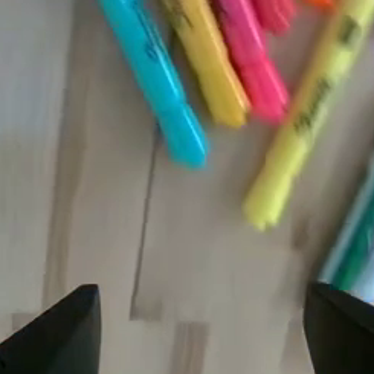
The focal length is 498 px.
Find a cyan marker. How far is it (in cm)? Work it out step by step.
Position in the image: (142, 55)
Endpoints: (128, 66), (167, 49)
Size in the image = √((167 − 128)² + (66 − 49)²) = 43 px
Actual size ≈ 1.8 cm
Depth = focal length × actual size / size in the image = 498 × 1.8 / 43 = 20.8 cm
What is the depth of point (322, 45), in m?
0.220
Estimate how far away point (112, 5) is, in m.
0.200
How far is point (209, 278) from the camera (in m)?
0.252
